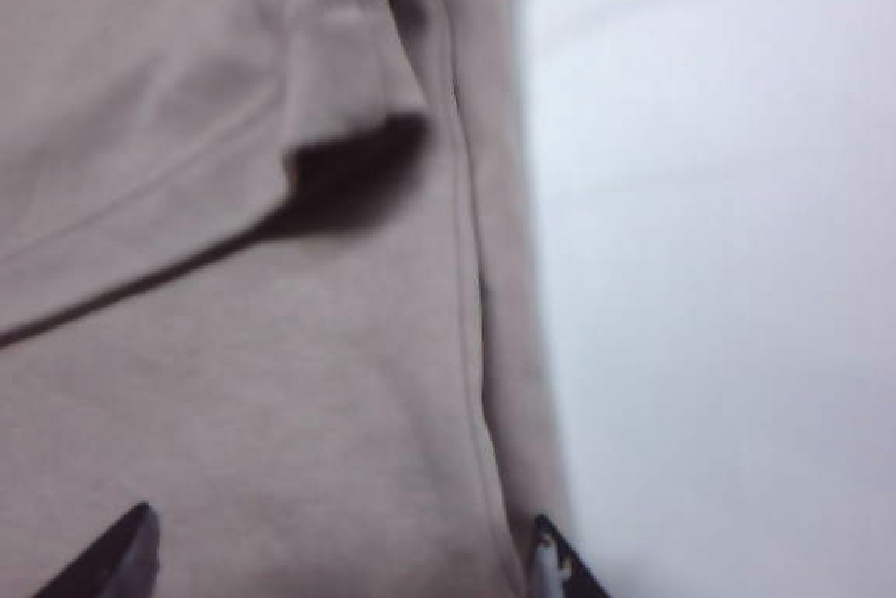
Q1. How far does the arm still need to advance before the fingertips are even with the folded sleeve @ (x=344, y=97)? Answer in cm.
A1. 6.5 cm.

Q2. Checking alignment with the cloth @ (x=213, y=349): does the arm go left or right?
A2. Left.

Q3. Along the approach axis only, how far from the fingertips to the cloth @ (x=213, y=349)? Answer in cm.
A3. 6.1 cm.

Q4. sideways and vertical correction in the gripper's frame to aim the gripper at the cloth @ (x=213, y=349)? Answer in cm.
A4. 3.6 cm to the left; 2.0 cm down.

